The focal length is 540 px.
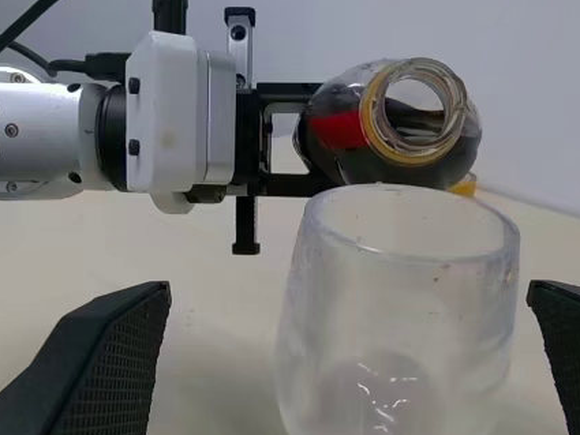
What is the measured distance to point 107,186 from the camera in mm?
248

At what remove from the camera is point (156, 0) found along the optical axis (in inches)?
8.23

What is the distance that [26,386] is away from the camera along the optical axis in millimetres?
64

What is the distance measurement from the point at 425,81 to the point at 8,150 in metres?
0.174

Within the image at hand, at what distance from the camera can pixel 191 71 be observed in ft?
0.635

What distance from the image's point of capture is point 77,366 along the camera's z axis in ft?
0.220

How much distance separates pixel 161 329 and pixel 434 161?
0.397 ft

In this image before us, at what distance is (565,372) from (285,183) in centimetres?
15.8

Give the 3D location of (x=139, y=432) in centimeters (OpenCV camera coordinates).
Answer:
(-2.4, 3.4, 8.3)

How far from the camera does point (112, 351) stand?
7.5 cm

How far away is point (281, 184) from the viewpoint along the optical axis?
0.235 metres

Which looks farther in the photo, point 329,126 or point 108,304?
point 329,126

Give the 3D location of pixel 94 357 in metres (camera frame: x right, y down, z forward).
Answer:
(-0.026, 0.018, 0.070)

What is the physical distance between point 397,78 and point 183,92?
0.074 metres

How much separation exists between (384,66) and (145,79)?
3.28 inches

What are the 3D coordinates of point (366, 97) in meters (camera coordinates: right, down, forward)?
(0.026, -0.040, 0.183)

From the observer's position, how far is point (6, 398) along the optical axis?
0.063 m

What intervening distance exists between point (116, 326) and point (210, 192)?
153 mm

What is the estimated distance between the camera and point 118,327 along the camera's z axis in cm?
7.7
